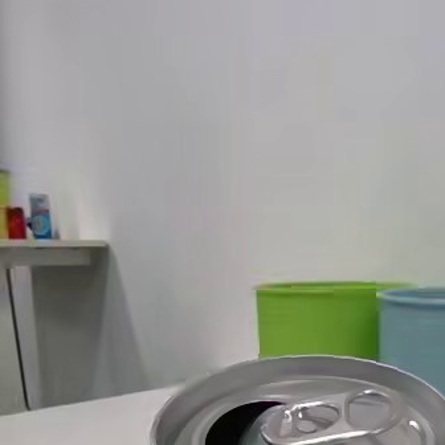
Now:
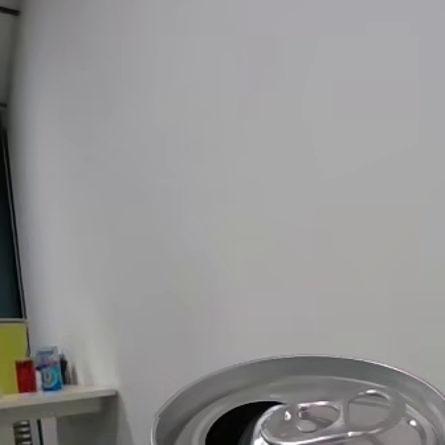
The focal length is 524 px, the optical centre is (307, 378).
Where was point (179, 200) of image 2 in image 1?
[190, 36]
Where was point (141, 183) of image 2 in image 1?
[147, 20]
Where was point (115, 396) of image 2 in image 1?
[106, 248]
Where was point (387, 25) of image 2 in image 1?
out of view
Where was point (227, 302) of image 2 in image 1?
[235, 135]
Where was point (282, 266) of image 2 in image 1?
[293, 94]
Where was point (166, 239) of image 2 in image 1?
[173, 78]
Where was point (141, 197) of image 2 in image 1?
[146, 36]
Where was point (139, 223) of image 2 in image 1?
[143, 63]
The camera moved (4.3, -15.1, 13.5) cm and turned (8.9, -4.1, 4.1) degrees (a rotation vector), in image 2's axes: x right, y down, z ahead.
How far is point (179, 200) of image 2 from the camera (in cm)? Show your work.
Match in image 1: (190, 36)
Lens distortion: too large to triangulate
Depth by eye ≈ 94.1 cm
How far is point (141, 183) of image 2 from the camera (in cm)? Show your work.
Match in image 1: (147, 20)
Lens distortion: too large to triangulate
Depth by eye ≈ 109.0 cm
